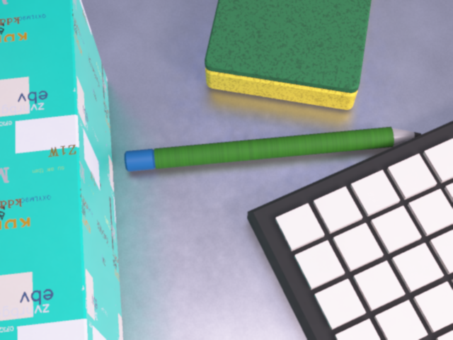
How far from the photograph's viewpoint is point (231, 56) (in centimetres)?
36.4

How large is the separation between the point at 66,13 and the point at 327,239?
0.483 feet

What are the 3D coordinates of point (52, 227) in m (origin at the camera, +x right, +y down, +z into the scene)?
(-0.060, 0.020, 0.264)

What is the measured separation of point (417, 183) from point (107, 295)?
14.6 centimetres

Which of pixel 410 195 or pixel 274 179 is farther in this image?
pixel 274 179

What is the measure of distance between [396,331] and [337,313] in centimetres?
2.5

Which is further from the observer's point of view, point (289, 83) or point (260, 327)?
point (289, 83)

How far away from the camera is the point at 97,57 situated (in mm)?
357

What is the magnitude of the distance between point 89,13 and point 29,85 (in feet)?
0.420

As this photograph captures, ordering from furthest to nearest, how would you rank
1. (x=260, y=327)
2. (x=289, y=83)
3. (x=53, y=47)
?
(x=289, y=83), (x=260, y=327), (x=53, y=47)

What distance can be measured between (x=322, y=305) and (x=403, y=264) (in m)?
0.040

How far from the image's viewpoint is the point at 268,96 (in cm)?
37.9

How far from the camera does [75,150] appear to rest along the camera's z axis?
0.901ft

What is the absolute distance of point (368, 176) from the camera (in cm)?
34.7

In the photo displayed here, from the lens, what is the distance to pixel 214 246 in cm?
35.4

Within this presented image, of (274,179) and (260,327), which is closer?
(260,327)

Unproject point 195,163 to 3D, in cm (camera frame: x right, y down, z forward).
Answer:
(-1.5, -0.3, 36.3)

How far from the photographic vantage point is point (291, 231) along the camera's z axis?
0.338 meters

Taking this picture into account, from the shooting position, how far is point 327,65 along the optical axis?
361mm

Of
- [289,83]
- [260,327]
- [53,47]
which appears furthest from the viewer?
[289,83]

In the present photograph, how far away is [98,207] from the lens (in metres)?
0.306

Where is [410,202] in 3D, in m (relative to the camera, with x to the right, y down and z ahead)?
(0.082, 0.015, 0.342)

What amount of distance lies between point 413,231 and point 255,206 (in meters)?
0.073
